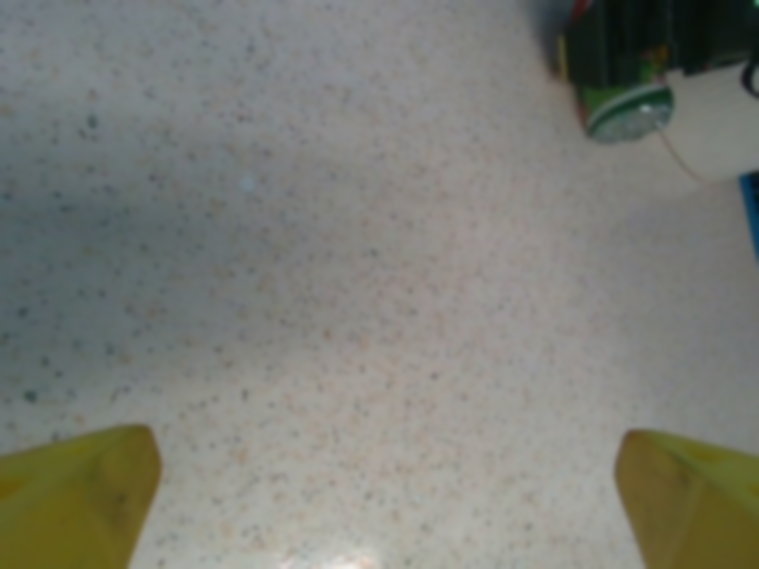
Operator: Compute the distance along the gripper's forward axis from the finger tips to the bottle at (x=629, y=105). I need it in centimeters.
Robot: 31.5 centimetres
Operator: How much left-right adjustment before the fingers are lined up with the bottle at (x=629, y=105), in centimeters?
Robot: right 18.7 centimetres
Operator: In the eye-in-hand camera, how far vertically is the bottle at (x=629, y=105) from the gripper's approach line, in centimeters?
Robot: up 3.4 centimetres
